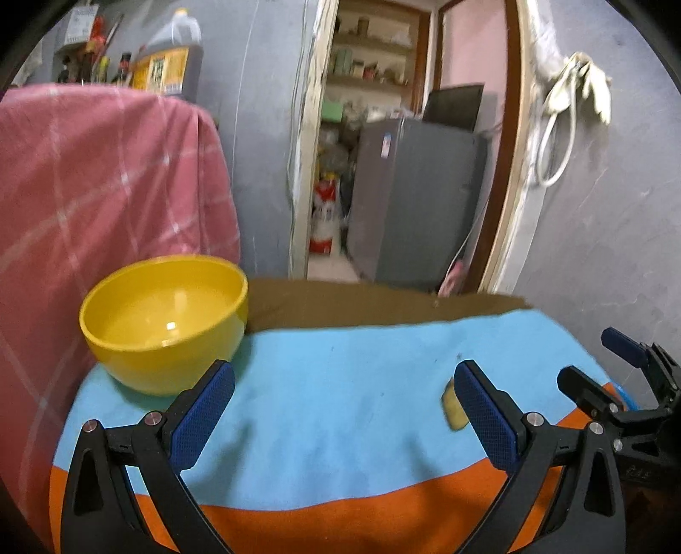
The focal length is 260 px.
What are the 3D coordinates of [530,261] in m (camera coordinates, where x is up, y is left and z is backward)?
(0.095, -0.698, -0.778)

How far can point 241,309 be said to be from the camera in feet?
0.508

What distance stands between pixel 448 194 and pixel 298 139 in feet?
2.491

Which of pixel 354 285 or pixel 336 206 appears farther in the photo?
pixel 336 206

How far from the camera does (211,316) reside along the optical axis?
20.4cm

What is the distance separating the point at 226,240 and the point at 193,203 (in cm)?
17.1

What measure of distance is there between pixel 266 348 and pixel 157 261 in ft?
0.423

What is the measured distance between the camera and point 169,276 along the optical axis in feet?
0.656

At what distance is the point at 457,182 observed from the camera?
1014mm

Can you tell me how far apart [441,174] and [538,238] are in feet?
1.595

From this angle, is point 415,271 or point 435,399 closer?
point 435,399

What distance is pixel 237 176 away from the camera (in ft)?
1.812

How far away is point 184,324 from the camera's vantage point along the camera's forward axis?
7.73 inches

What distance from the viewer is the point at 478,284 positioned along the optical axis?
35.84 inches

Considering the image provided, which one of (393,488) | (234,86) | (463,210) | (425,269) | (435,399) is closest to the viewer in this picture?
(393,488)

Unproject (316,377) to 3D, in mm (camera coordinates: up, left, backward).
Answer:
(-65, 18, -181)

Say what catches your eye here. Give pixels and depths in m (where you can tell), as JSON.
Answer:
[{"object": "scrap", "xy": [452, 403]}, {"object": "pink checked cloth", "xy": [106, 191]}, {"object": "yellow bowl", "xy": [164, 320], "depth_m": 0.190}]

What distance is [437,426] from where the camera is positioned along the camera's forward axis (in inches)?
5.92
